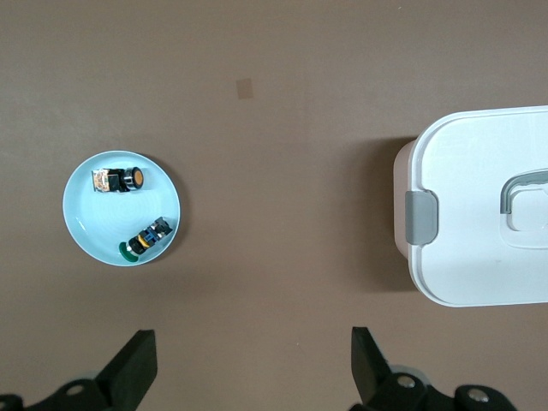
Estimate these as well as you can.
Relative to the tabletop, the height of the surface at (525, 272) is 15.8 cm.
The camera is 53.8 cm above the tabletop.
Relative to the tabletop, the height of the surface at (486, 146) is 15.6 cm.
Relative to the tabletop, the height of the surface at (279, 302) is 0.0 cm.
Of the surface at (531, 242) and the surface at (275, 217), the surface at (531, 242) is higher.
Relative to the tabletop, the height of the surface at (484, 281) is 15.8 cm.
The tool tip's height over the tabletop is 38.4 cm.
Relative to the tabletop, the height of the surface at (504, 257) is 15.7 cm.
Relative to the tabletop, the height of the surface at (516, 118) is 15.4 cm.
